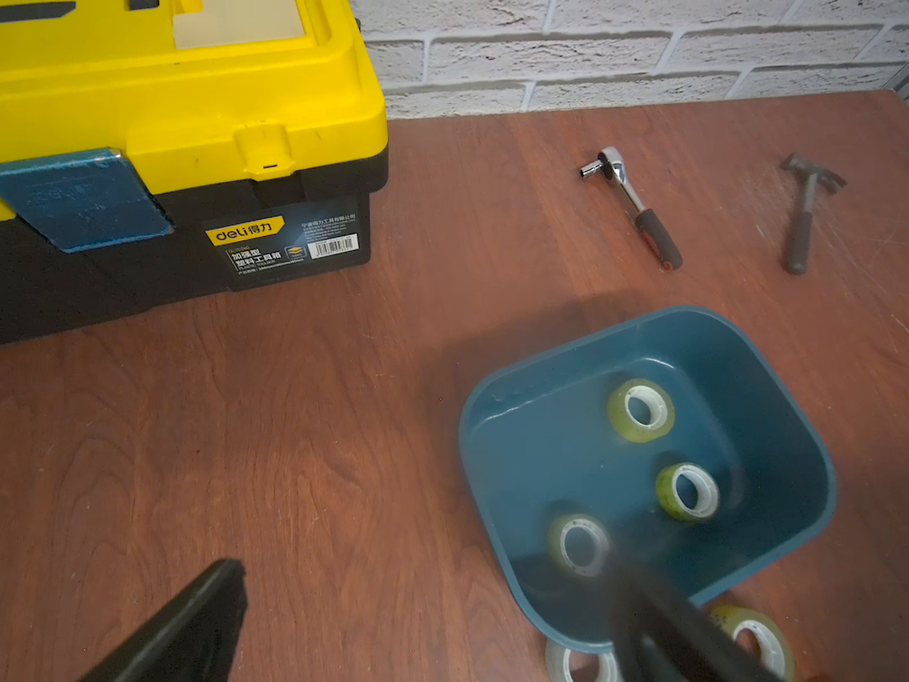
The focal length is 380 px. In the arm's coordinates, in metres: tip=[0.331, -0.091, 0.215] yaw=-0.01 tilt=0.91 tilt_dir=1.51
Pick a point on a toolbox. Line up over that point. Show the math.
Toolbox: at (141, 152)
Where the gripper would land: (407, 551)
Offset right in the picture ≈ -0.149 m
Offset up in the picture ≈ 0.181 m
Picture right, in the arm's axes = (cos(yaw), sin(yaw)) = (cos(-0.01), sin(-0.01)) = (1.000, -0.010)
Picture up, in the arm's axes = (-sin(yaw), cos(yaw)) = (0.010, 1.000)
Move = offset right · picture right + offset up · picture up = -0.149 · (1.000, -0.010) + 0.181 · (0.010, 1.000) = (-0.147, 0.182) m
Goal = tip + move = (0.331, -0.091) + (-0.147, 0.182) = (0.184, 0.091) m
Distance to move = √((-0.147)² + 0.182²) = 0.234 m
Lined up before the move (within 0.02 m)? 0.234 ≥ 0.02, so no
